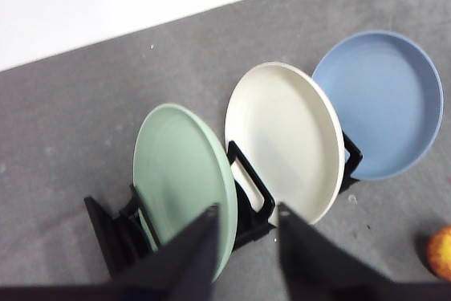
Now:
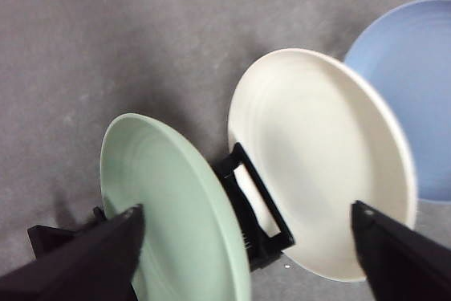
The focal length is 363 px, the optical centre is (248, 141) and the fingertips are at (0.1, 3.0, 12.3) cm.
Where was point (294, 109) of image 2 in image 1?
[269, 112]
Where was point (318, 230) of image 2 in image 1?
[292, 197]
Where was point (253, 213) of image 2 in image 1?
[247, 199]
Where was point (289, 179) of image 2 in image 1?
[269, 164]
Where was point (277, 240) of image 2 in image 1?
[263, 211]
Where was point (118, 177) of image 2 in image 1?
[146, 169]
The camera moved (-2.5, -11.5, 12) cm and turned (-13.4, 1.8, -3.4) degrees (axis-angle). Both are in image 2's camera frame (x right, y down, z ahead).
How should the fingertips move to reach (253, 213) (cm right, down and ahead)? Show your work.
Same point in image 1: (247, 199)
Lens distortion: small
Without the rotation = (247, 199) rotated by (13.4, -1.8, 3.4) degrees = (235, 113)
Shift in y = 113 − 213 = -100 px
Pixels from centre = 113 − 141 = -28 px
Depth = (focal length × move down − pixels from centre × move ahead) ÷ shift = (363 × (-11.5) − (-28) × 12) ÷ (-100) = (-4174.5 − (-336)) ÷ (-100) = -3838.5 ÷ (-100) = 38.4 cm
Right of the camera = (x − centre x) × depth ÷ focal length = (253 − 248) × 38.4 ÷ 363 = 0.5 cm
Down from the camera = (y − centre y) × depth ÷ focal length = (213 − 141) × 38.4 ÷ 363 = 7.6 cm
From the fingertips = (right, down, depth) − fingertips = (0.5, 7.6, 38.4) − (0.1, 3.0, 12.3) = (0.4, 4.6, 26.1) cm
Would the fingertips close on that exact spot? no
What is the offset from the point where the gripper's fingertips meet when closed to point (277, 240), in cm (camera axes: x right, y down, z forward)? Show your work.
Same point in image 1: (263, 211)
Lens distortion: small
Without the rotation = (263, 211) rotated by (13.4, -1.8, 3.4) degrees = (250, 126)
Shift in y = 126 − 240 = -114 px
Pixels from centre = 126 − 141 = -15 px
Depth = (focal length × move down − pixels from centre × move ahead) ÷ shift = (363 × (-11.5) − (-15) × 12) ÷ (-114) = (-4174.5 − (-180)) ÷ (-114) = -3994.5 ÷ (-114) = 35.0 cm
Right of the camera = (x − centre x) × depth ÷ focal length = (277 − 248) × 35.0 ÷ 363 = 2.8 cm
Down from the camera = (y − centre y) × depth ÷ focal length = (240 − 141) × 35.0 ÷ 363 = 9.5 cm
From the fingertips = (right, down, depth) − fingertips = (2.8, 9.5, 35.0) − (0.1, 3.0, 12.3) = (2.7, 6.5, 22.7) cm
Would the fingertips close on that exact spot? no
